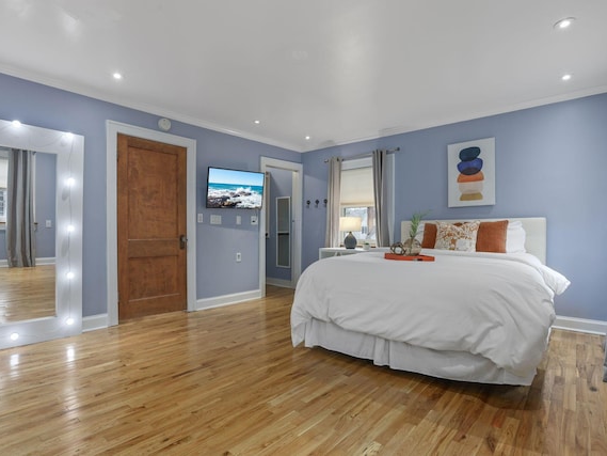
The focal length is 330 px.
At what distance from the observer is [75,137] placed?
10.9 feet

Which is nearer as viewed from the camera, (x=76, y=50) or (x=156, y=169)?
(x=76, y=50)

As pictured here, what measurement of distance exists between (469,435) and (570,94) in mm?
3654

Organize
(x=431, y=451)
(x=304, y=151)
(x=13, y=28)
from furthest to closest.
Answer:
(x=304, y=151) → (x=13, y=28) → (x=431, y=451)

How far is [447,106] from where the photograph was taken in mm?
3915

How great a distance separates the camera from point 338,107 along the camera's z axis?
3.96 m

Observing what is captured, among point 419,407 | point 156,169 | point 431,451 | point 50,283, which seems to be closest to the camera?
point 431,451

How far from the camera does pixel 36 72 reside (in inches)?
119

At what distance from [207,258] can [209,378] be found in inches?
93.6

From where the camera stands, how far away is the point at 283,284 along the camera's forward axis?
20.6 ft

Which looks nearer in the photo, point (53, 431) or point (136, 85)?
point (53, 431)

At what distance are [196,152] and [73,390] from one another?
3084 millimetres

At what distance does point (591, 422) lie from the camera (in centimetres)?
177

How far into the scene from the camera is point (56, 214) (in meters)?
3.24

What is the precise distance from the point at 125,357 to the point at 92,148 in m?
2.21

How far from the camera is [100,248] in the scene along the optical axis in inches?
139

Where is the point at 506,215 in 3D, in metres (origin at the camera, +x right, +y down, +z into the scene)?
(2.41, -0.15, 3.90)

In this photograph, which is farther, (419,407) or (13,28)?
(13,28)

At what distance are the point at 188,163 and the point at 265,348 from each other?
2.65 meters

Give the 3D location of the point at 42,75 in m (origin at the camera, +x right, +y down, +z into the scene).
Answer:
(-2.49, -1.45, 3.08)

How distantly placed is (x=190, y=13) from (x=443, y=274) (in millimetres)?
2502

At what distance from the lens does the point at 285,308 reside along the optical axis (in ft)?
14.8

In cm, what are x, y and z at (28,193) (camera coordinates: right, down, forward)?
(-265, -33, 312)
